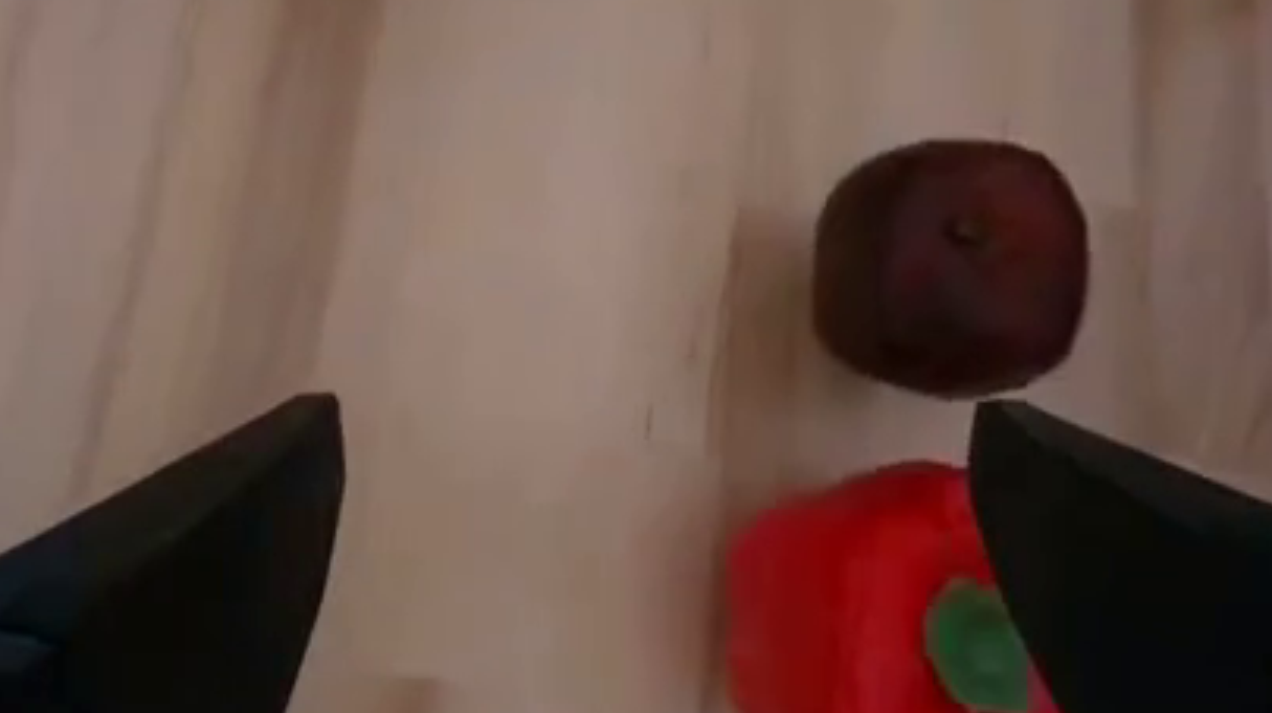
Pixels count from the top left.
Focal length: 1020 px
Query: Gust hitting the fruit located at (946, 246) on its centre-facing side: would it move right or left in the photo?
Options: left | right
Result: right
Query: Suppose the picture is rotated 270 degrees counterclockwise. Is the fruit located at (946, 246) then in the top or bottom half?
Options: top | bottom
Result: bottom
